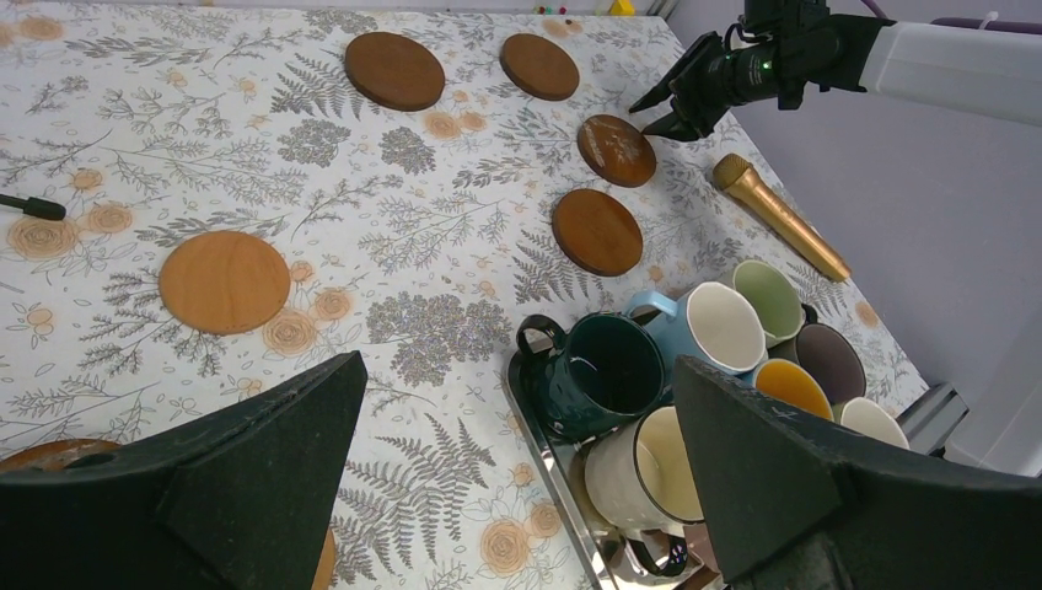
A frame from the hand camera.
Vertical direction in the photo, the flowery cloth @ (189, 128) to the dark green cup: down.
Toward the dark green cup @ (599, 377), the glossy brown coaster @ (396, 74) needs a camera-frame move of 209 mm to the right, 319 mm down and 88 mm back.
In this shot, the vertical image direction of the gold microphone with respect to the glossy brown coaster @ (396, 74) is down.
